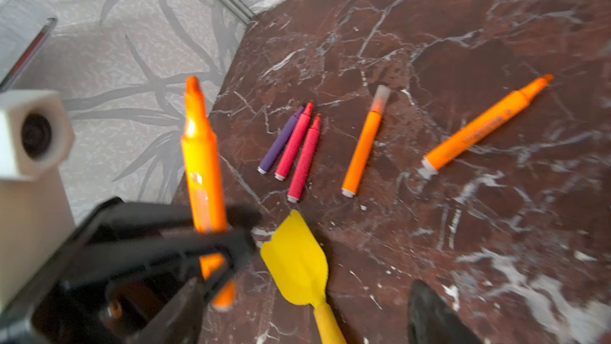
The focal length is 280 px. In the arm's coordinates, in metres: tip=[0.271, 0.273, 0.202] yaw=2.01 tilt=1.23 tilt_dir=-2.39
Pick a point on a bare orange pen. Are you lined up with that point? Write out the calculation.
Bare orange pen: pixel (485, 129)
Going straight down, the gripper lands at: (469, 327)
Offset right in the image ≈ 0.064 m
Offset up in the image ≈ 0.136 m
Image right, in the arm's axes = (cos(yaw), sin(yaw)) = (cos(2.01), sin(2.01)) = (-0.425, 0.905)
Image up, in the arm's axes = (-sin(yaw), cos(yaw)) = (-0.905, -0.425)
Move = offset right × image right + offset up × image up = 0.064 × (-0.425, 0.905) + 0.136 × (-0.905, -0.425) = (-0.150, 0.000) m
Goal = tip + move = (0.271, 0.273) + (-0.150, 0.000) = (0.121, 0.273) m
Length of the move = √((-0.150)² + 0.000²) = 0.150 m
Lined up (within 0.02 m)? 0.150 ≥ 0.02, so no
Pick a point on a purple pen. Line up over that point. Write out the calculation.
Purple pen: pixel (279, 141)
Going straight down, the gripper lands at: (469, 327)
Offset right in the image ≈ -0.191 m
Offset up in the image ≈ 0.237 m
Image right, in the arm's axes = (cos(yaw), sin(yaw)) = (cos(2.01), sin(2.01)) = (-0.425, 0.905)
Image up, in the arm's axes = (-sin(yaw), cos(yaw)) = (-0.905, -0.425)
Move = offset right × image right + offset up × image up = -0.191 × (-0.425, 0.905) + 0.237 × (-0.905, -0.425) = (-0.133, -0.274) m
Goal = tip + move = (0.271, 0.273) + (-0.133, -0.274) = (0.138, -0.001) m
Length of the move = √((-0.133)² + (-0.274)²) = 0.305 m
Lined up already (within 0.02 m)? 0.305 ≥ 0.02, so no
